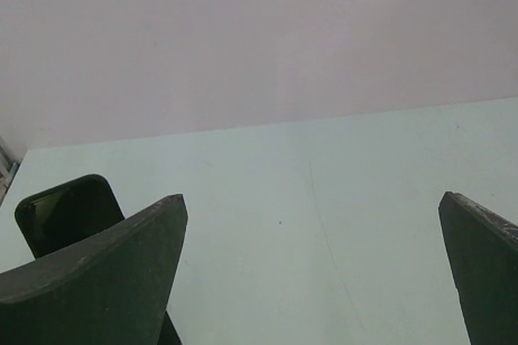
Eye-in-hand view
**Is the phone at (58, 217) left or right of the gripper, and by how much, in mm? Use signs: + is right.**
-219

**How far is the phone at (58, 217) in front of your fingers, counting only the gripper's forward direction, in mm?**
105

